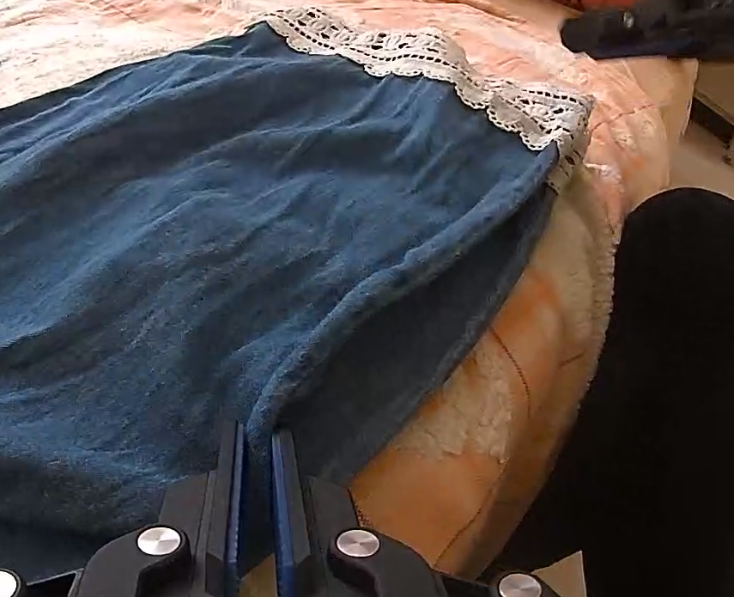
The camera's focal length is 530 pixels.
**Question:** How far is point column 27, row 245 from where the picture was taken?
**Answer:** 14.5 cm, roughly.

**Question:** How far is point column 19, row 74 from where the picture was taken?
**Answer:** 26.2 cm, roughly.

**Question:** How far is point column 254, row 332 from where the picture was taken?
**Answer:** 14.3 cm, roughly.

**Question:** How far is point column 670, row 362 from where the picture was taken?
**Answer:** 20.8 cm, roughly.

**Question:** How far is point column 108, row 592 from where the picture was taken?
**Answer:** 5.8 cm, roughly.

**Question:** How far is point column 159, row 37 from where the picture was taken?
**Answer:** 32.4 cm, roughly.

